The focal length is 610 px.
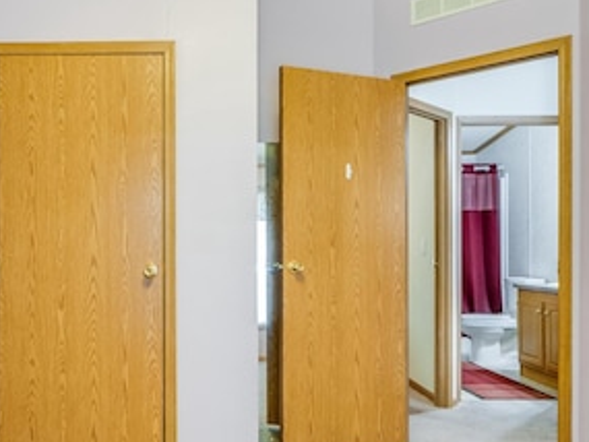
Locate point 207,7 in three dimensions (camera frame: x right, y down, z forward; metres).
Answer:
(-0.39, -0.90, 2.66)

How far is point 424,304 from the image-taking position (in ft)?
14.1

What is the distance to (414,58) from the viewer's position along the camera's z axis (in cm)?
326

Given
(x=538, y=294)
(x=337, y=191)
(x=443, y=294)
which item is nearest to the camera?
(x=337, y=191)

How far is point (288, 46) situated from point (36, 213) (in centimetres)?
161

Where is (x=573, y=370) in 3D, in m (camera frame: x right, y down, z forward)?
(1.18, 0.66, 2.77)

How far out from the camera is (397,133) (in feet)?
10.7

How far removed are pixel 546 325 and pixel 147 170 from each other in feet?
11.7

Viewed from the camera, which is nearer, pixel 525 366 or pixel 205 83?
pixel 205 83

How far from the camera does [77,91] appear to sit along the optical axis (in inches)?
100

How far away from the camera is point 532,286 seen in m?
5.22

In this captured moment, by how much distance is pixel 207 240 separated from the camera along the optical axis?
2.60 m

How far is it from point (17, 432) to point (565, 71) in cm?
283

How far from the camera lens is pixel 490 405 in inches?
166

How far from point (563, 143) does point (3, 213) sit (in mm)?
2445

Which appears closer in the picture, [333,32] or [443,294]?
[333,32]

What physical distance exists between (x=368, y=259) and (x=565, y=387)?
101cm

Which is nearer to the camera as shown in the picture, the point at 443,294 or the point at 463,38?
the point at 463,38

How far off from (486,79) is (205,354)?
10.2 feet

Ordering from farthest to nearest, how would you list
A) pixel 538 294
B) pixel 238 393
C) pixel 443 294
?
1. pixel 538 294
2. pixel 443 294
3. pixel 238 393

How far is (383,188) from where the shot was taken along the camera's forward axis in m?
3.15

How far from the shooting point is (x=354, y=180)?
307cm

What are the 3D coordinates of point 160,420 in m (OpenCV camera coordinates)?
(-0.58, 0.86, 2.50)
